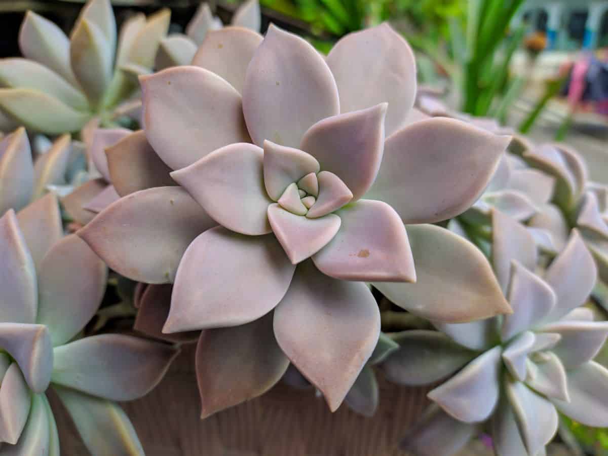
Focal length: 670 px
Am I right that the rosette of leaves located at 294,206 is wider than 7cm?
Yes
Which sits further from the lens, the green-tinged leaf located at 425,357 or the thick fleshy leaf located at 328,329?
The green-tinged leaf is farther.
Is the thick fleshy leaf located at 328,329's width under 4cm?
Yes
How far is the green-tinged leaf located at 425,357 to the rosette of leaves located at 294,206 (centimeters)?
roughly 6.9cm
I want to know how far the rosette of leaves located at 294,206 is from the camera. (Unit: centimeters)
It's roughly 19.2cm from the lens.
